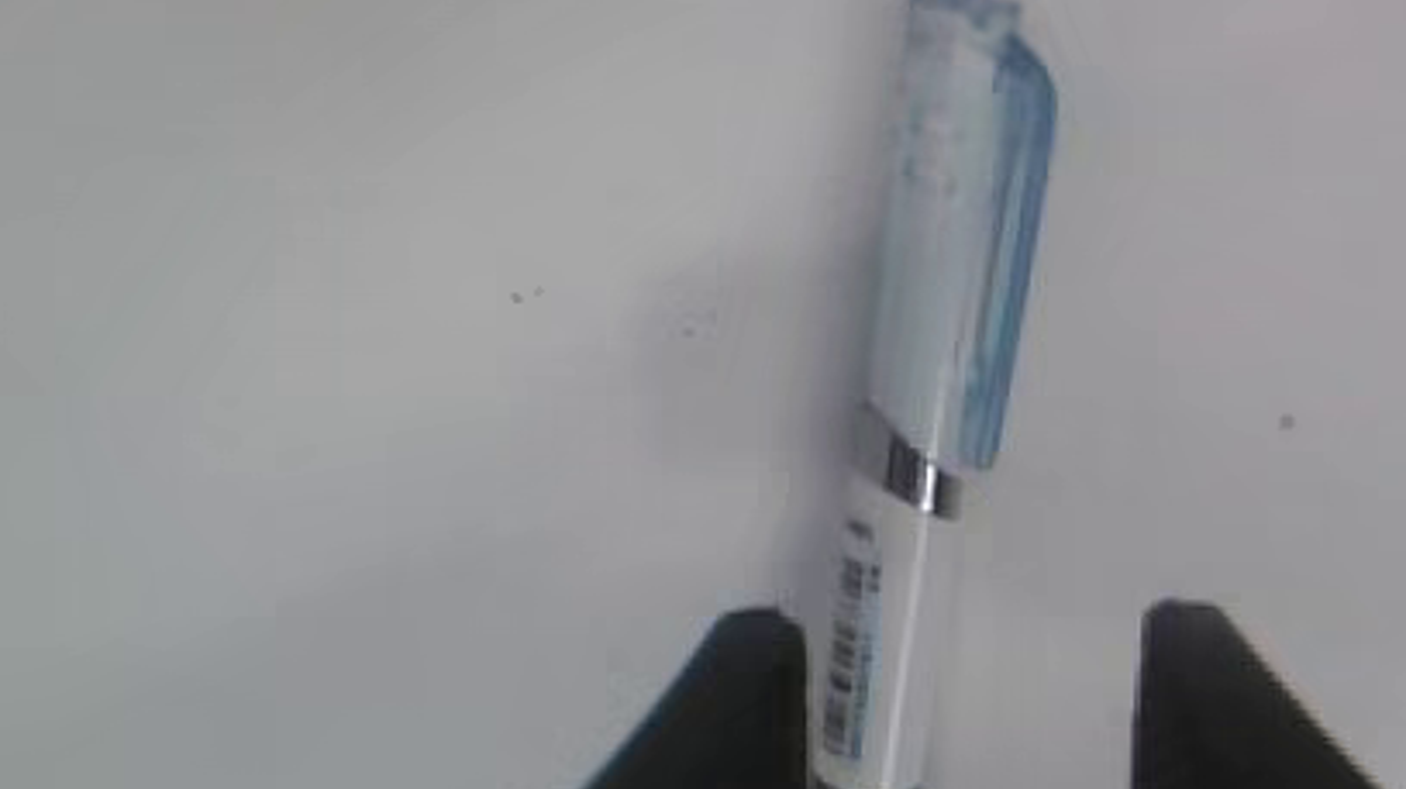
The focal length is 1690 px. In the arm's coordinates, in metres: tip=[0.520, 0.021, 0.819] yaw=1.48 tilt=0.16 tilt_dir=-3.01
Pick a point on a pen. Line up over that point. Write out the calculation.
Pen: at (973, 118)
Going straight down, the gripper lands at: (982, 488)
Gap right in the image ~ -0.001 m
Gap up in the image ~ 0.038 m
Image right, in the arm's axes = (cos(yaw), sin(yaw)) = (cos(1.48), sin(1.48)) = (0.091, 0.996)
Image up, in the arm's axes = (-sin(yaw), cos(yaw)) = (-0.996, 0.091)
Move = gap right * image right + gap up * image up = -0.001 * (0.091, 0.996) + 0.038 * (-0.996, 0.091) = (-0.038, 0.002) m
Target = tip + move = (0.520, 0.021) + (-0.038, 0.002) = (0.482, 0.023) m
Length of the move = sqrt((-0.038)**2 + 0.002**2) = 0.038 m
Already lined up (within 0.02 m)? 0.038 >= 0.02, so no
